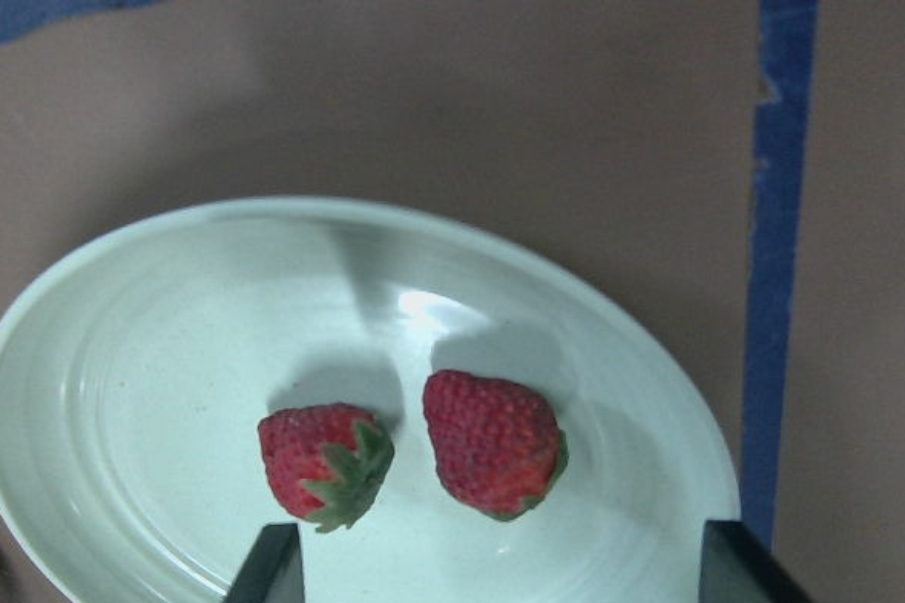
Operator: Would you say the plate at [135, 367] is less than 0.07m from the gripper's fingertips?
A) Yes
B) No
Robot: B
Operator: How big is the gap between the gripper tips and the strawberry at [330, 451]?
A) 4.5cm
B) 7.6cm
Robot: A
